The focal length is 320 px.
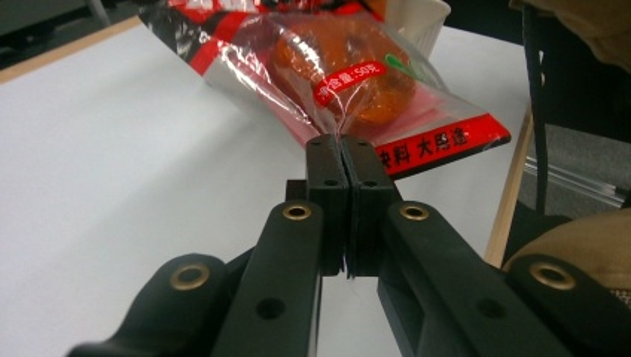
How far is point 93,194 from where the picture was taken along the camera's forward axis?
258 millimetres

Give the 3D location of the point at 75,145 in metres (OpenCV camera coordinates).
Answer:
(-0.222, -0.031, 0.296)

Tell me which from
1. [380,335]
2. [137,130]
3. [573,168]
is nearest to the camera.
[380,335]

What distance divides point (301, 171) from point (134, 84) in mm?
233

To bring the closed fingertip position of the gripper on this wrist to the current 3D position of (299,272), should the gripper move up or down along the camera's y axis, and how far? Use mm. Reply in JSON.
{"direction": "down", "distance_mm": 22}

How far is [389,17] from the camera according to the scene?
1.063ft

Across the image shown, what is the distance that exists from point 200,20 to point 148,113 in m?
0.207

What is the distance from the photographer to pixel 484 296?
0.171 feet

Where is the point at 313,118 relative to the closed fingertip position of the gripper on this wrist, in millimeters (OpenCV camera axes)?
(-6, -22, 36)

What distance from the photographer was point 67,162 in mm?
281

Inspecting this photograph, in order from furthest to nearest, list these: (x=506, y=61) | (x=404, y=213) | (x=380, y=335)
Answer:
1. (x=506, y=61)
2. (x=380, y=335)
3. (x=404, y=213)

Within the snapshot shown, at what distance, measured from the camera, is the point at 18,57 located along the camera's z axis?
163.5 cm

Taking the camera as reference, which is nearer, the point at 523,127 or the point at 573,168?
the point at 523,127

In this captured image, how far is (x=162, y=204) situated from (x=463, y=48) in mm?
412

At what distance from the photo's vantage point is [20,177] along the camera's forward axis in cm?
26.9

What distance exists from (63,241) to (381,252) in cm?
24.7

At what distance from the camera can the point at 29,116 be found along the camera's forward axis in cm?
32.2

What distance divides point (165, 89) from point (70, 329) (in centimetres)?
25.1

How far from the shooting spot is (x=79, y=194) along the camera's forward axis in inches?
10.15

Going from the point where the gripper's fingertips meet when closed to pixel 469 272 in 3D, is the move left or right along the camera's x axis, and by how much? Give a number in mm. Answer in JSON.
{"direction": "right", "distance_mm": 23}

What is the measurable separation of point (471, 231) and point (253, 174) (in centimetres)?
17.7

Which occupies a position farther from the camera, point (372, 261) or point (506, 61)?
point (506, 61)

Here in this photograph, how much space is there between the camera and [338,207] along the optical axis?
8.5cm

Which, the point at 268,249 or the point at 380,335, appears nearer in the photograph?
the point at 268,249

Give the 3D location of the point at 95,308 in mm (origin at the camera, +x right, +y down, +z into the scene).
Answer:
(-136, 80, 199)

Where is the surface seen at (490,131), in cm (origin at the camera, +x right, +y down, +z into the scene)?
(7.0, -1.9, 12.8)

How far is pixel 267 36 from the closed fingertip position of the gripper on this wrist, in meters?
0.085
